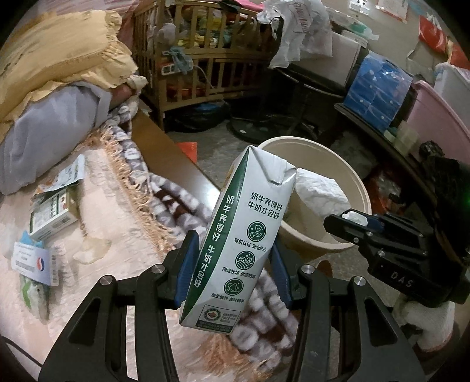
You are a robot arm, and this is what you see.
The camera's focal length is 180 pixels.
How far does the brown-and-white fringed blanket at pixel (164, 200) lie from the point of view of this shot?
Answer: Around 22.7 centimeters.
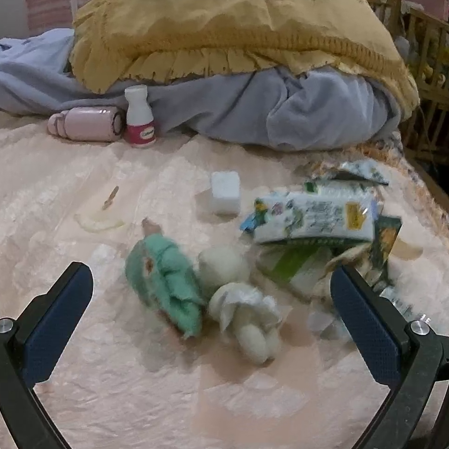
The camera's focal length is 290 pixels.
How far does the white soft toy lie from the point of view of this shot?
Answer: Around 20.3 centimeters.
